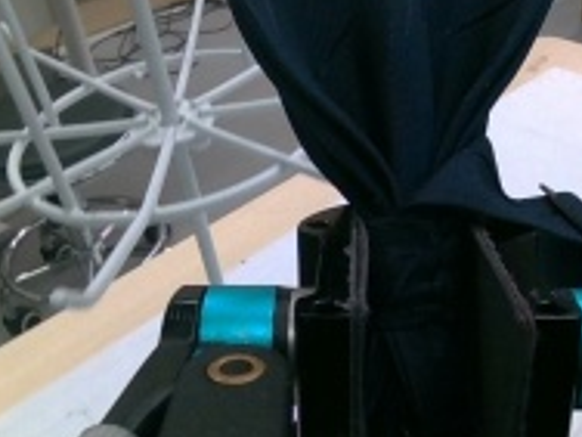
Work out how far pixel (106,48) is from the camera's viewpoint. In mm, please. 2623mm
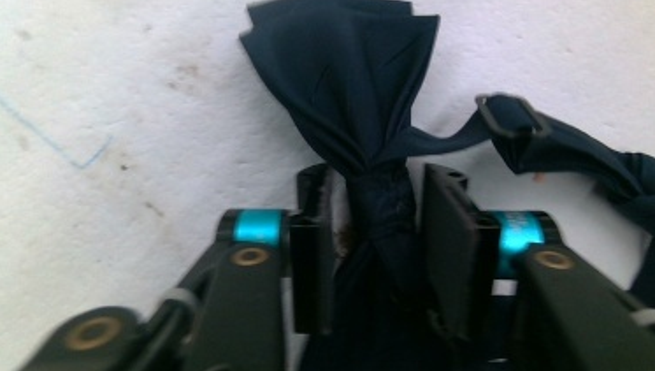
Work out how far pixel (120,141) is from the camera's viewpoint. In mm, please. 118mm
